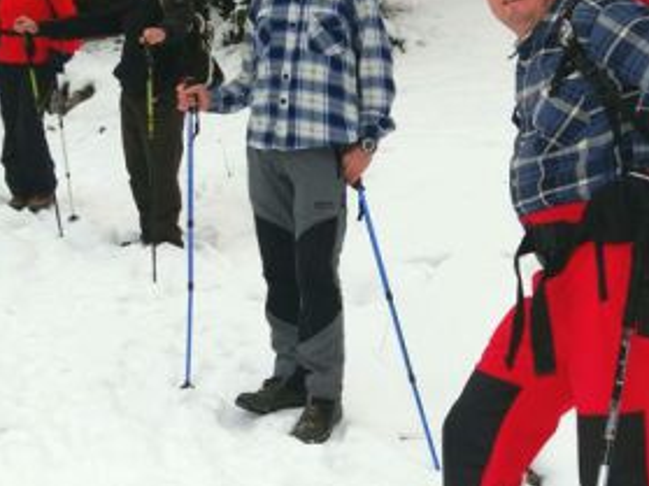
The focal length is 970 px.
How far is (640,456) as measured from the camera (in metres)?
2.93

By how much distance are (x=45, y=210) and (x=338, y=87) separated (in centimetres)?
550

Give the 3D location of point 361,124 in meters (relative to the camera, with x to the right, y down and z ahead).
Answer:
(0.20, -0.64, 5.22)

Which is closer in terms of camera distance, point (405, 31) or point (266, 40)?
point (266, 40)

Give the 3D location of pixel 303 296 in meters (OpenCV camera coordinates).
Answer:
(-0.11, 0.29, 5.30)

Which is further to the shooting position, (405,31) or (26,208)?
(405,31)

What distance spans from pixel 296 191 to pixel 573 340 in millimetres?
2409

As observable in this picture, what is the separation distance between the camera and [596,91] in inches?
119

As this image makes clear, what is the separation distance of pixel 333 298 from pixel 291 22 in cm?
151

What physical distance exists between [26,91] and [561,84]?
7.39 m

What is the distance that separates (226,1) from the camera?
54.0ft

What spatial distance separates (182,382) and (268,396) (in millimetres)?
715

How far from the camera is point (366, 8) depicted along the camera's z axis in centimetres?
519

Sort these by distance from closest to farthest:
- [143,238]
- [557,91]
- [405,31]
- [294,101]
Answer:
[557,91] < [294,101] < [143,238] < [405,31]

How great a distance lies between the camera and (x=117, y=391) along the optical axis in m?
5.87

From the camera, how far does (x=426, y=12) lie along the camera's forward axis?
16.6 metres

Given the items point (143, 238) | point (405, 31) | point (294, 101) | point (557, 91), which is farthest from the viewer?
point (405, 31)

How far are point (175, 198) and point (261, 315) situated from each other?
1.95 meters

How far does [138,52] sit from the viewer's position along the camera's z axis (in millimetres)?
8529

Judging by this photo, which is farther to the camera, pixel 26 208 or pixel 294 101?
pixel 26 208

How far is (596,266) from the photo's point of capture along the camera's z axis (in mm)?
3000

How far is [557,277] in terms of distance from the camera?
10.4 feet

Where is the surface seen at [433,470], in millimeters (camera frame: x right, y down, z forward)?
(564, 1171, 4961)
